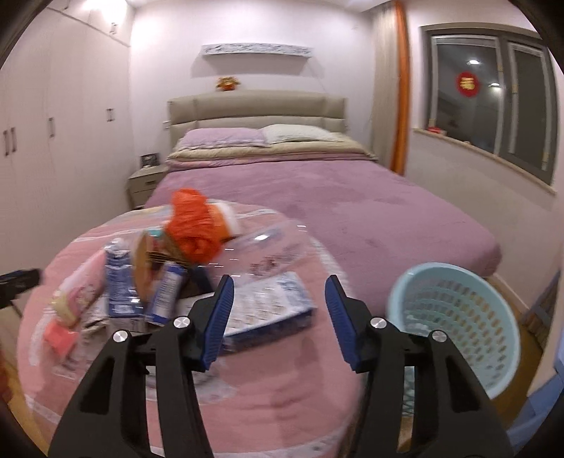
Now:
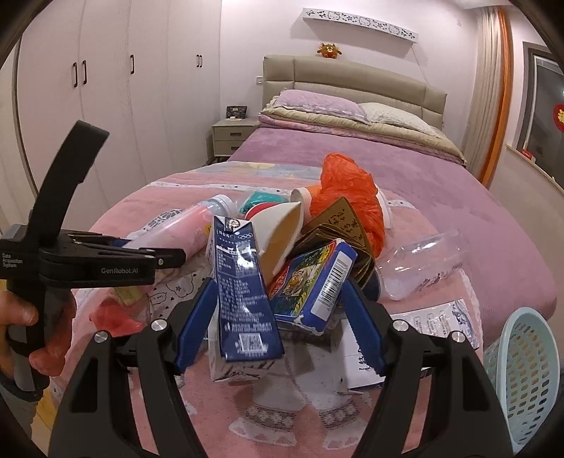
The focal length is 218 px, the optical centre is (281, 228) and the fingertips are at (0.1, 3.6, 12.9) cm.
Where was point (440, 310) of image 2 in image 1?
[264, 284]
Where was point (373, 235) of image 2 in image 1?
[207, 241]
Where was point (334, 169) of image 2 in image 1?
[175, 203]
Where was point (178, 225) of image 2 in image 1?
[88, 263]
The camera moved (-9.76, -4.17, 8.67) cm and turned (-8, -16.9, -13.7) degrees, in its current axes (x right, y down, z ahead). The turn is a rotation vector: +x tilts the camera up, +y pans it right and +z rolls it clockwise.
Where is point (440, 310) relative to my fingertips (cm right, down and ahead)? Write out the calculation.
In image 1: (264, 284)
Lens distortion: too large to triangulate
Estimated depth ≈ 14.0 cm
Right of the camera ≈ 13.7 cm
Down from the camera ≈ 7.1 cm
From the fingertips = (right, down, depth) − fingertips = (13.7, 7.1, 14.0) − (0.1, 3.6, 12.9) = (13.6, 3.5, 1.1) cm
Would closing now pinch that exact spot? no
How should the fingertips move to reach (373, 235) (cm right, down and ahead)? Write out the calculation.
In image 1: (207, 241)
Lens distortion: too large to triangulate
Estimated depth ≈ 19.1 cm
Right of the camera ≈ 8.6 cm
Down from the camera ≈ 0.6 cm
From the fingertips = (right, down, depth) − fingertips = (8.6, 0.6, 19.1) − (0.1, 3.6, 12.9) = (8.5, -3.0, 6.2) cm
Would closing now pinch that exact spot? no
